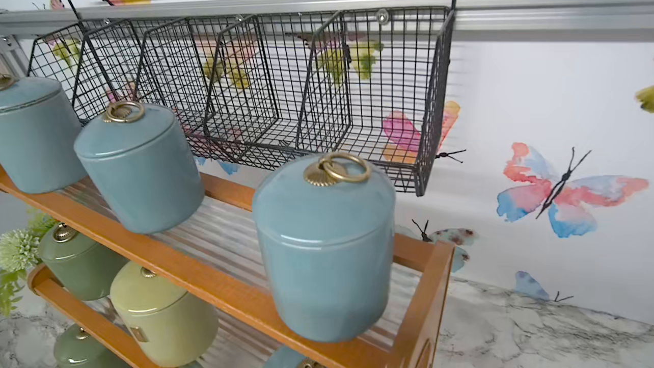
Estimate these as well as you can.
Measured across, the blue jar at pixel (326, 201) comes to 6.6 cm.
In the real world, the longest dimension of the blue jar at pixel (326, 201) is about 9.3 cm.
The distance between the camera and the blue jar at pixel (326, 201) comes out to 15.9 cm.
